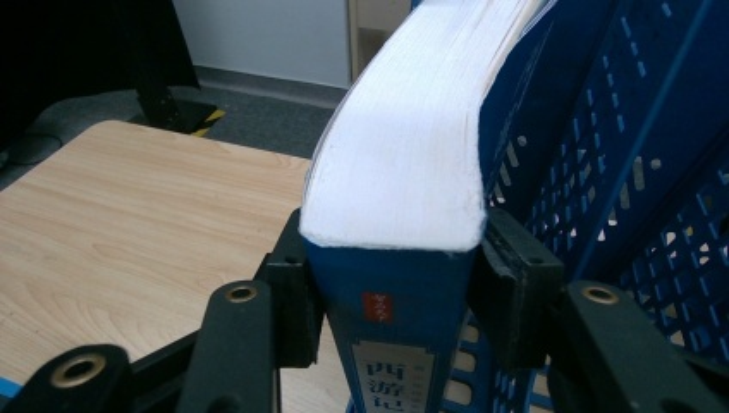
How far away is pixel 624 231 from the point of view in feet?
0.903

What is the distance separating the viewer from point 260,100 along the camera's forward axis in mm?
1627

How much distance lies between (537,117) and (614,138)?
96 millimetres

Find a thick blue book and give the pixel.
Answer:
(391, 284)

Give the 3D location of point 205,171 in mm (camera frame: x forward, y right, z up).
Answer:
(439, -186, 41)

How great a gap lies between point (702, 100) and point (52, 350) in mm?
477

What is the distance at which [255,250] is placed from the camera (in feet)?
1.185

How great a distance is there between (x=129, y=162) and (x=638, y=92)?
1.639 ft

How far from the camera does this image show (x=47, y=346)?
299 mm

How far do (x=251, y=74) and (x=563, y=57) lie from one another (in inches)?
63.11

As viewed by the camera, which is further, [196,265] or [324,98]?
[324,98]

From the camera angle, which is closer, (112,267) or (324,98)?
(112,267)

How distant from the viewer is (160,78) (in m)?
1.388

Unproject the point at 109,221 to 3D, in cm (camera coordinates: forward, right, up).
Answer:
(39.0, -26.7, -1.6)

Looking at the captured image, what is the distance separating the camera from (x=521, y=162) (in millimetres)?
263

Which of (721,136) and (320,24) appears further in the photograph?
(320,24)

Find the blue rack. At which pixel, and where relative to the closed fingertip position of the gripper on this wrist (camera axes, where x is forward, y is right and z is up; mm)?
(621, 172), offset (19, 82, 18)

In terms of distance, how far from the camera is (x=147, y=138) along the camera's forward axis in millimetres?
486

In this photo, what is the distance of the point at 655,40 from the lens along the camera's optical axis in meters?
0.131
